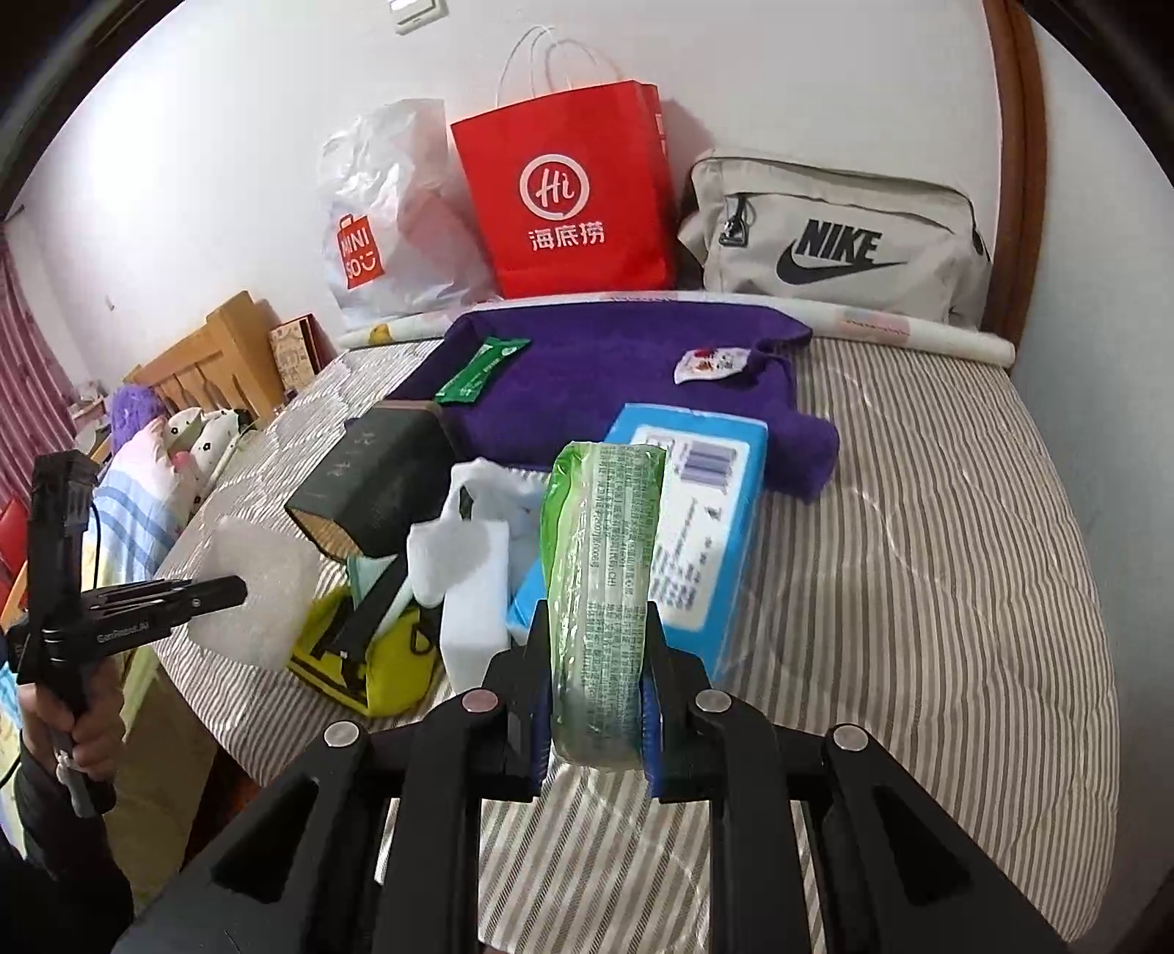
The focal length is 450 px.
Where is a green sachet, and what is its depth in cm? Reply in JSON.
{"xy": [601, 505], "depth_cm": 9.6}
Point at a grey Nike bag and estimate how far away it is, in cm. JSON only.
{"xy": [776, 227], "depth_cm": 37.8}
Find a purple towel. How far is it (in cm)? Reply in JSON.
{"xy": [596, 356], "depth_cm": 42.7}
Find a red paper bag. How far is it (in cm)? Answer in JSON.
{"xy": [569, 173], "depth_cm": 41.1}
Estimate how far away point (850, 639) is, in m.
0.206
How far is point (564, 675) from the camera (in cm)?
9.0
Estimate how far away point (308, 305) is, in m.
0.775
